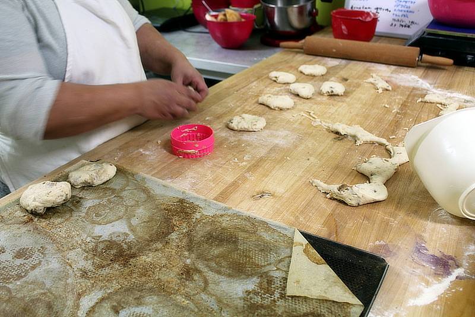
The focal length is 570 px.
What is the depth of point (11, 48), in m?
0.899
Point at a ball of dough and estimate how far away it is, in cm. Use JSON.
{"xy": [45, 196], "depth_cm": 90.1}
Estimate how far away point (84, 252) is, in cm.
84.8
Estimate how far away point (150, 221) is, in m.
0.893
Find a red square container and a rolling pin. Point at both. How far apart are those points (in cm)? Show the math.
Red square container: at (354, 24), depth ~ 151.2 cm
Rolling pin: at (364, 51), depth ~ 142.6 cm
Difference across the image ~ 8.9 cm
Depth difference = 151.2 - 142.6 = 8.6 cm
Straight-line distance = sqrt(difference across the image**2 + depth difference**2) = sqrt(8.9**2 + 8.6**2) = 12.4 cm
